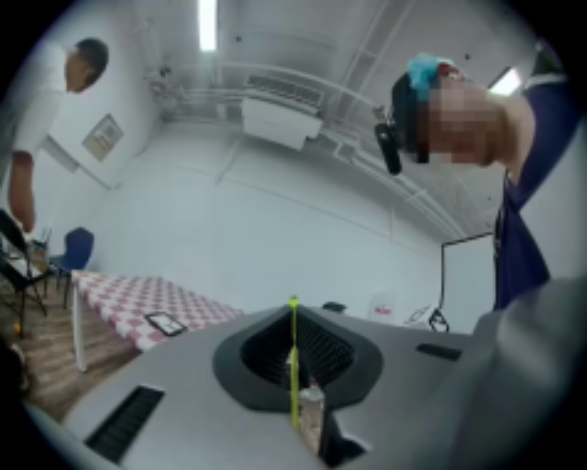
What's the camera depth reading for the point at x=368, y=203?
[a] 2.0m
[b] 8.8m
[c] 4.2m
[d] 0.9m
a

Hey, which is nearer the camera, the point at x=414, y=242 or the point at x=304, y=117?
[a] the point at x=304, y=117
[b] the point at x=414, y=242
a

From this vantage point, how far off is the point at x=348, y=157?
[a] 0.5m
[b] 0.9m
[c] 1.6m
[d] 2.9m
c

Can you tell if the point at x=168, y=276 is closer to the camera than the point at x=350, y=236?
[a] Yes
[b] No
a

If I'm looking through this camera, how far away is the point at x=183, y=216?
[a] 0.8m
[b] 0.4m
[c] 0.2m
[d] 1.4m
d

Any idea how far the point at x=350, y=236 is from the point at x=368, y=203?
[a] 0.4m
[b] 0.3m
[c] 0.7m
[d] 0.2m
c

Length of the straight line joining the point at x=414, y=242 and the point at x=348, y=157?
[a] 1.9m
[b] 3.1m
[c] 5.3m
a

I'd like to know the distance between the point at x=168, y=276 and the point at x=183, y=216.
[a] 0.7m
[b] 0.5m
a

